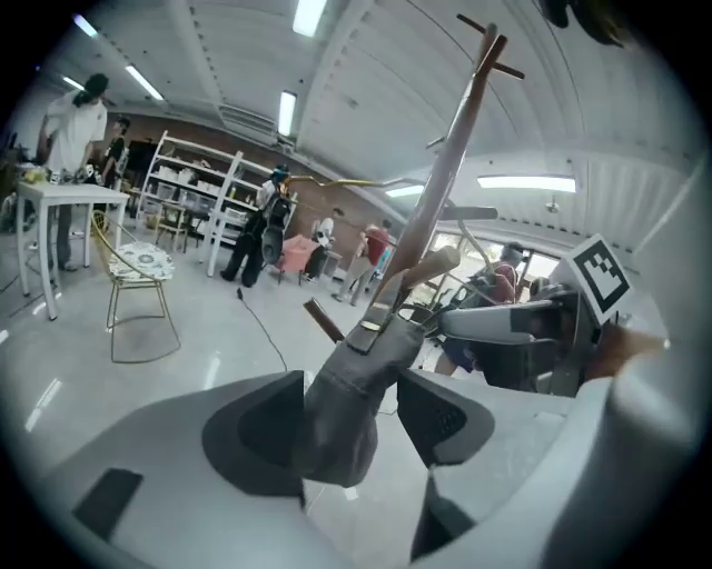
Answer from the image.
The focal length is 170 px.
Query: please estimate depth for the spot at [477, 157]
Result: It's roughly 1.65 m from the lens.
Query: What's nearer the camera in this picture, the spot at [418, 133] or the spot at [472, 325]?
Result: Should be the spot at [472, 325].
Query: If you measured straight from the spot at [248, 370] to the spot at [260, 145] with a ruler, what would you get?
Result: The distance is about 4.51 m.
Query: closer one? the spot at [260, 145] / the spot at [248, 370]
Result: Should be the spot at [248, 370].
Query: I want to know how far the spot at [205, 316] is from the camera.
Result: It's roughly 1.15 m from the lens.
Query: is the camera less than 4 m away from the spot at [253, 242]
Result: yep
